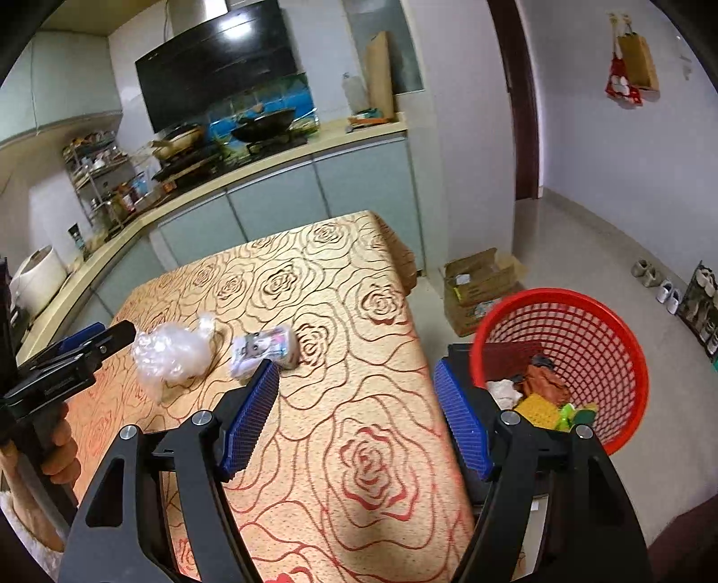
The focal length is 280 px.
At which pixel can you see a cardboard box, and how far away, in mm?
(480,286), 942 mm

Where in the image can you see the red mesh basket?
[597, 331]

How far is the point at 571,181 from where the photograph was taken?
4.919ft

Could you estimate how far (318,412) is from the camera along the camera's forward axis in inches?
8.85

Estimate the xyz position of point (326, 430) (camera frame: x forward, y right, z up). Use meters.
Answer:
(0.209, -0.025, -0.113)

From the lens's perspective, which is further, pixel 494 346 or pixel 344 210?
pixel 344 210

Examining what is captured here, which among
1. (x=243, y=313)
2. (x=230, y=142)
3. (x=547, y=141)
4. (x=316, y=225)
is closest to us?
(x=243, y=313)

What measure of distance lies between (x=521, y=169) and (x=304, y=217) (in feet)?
5.810

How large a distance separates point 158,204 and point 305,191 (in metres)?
0.753

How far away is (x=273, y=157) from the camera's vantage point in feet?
3.004

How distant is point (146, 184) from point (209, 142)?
0.453 meters

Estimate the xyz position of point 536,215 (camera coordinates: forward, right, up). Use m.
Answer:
(1.652, 1.310, 0.581)

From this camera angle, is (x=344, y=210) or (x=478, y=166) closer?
(x=478, y=166)

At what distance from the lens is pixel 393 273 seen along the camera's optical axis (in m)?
0.354

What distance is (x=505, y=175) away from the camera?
83.9 cm

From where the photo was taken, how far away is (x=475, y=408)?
0.079 m

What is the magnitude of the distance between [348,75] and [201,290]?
1.416m

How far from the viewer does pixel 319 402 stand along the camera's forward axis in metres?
0.233

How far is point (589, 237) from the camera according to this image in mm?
1320
